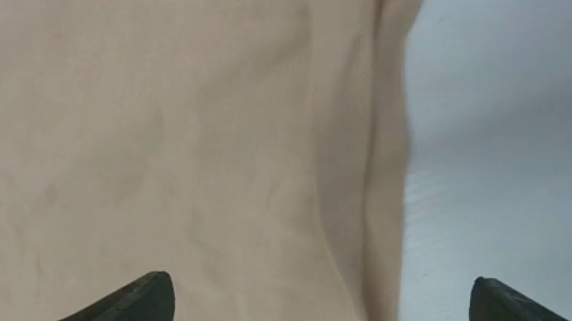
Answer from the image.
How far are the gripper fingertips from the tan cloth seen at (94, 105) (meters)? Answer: Approx. 0.135 m
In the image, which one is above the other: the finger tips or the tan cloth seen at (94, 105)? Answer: The tan cloth seen at (94, 105)
